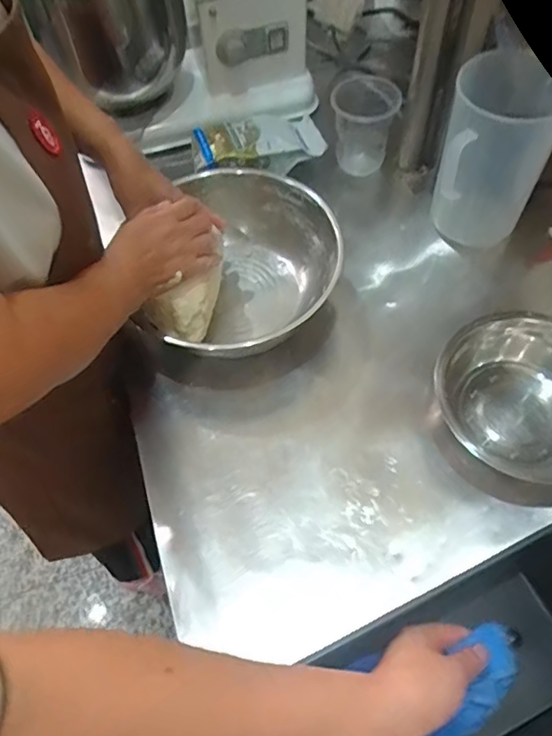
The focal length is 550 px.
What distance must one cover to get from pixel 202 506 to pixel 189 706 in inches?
12.03

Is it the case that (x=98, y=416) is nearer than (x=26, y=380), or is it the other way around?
(x=26, y=380)

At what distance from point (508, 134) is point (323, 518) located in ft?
1.607

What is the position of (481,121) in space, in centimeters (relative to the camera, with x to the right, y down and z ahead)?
(23.7, -28.3, 64.2)

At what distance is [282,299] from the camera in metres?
0.727

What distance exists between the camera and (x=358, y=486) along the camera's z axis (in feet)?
1.960

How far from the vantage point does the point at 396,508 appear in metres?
0.586

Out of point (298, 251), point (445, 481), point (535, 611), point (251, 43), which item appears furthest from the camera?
point (251, 43)

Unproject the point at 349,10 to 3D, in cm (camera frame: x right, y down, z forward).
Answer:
(13.3, -65.2, 101.2)

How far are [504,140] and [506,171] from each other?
0.156ft

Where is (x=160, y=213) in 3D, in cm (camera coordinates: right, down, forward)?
(-12.4, -16.5, 59.3)

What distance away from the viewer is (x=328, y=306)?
0.754m

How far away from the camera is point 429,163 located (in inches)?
32.48

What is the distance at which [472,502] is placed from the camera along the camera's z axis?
0.584 m

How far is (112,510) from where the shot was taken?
0.800m

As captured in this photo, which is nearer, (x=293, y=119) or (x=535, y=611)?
(x=535, y=611)

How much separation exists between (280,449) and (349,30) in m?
0.838

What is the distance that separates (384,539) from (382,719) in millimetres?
243

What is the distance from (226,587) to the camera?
552 millimetres

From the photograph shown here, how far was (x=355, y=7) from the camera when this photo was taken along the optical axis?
1012mm

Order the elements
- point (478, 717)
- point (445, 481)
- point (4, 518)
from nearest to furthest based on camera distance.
1. point (478, 717)
2. point (445, 481)
3. point (4, 518)

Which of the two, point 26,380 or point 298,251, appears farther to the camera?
point 298,251

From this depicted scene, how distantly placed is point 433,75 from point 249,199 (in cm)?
29.3
